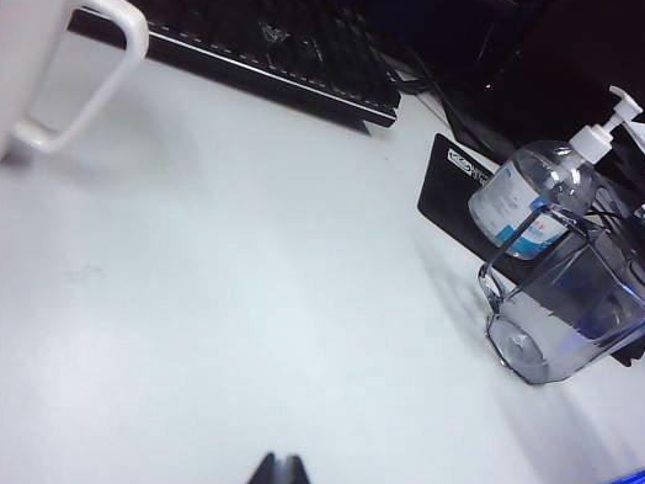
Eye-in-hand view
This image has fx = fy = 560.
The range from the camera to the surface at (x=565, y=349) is 0.383 metres.
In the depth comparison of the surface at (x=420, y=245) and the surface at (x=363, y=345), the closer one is the surface at (x=363, y=345).
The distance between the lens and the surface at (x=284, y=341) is 0.300 metres.
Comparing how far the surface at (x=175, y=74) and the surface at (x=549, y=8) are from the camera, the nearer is the surface at (x=175, y=74).
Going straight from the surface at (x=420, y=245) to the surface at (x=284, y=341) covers 0.191 metres.
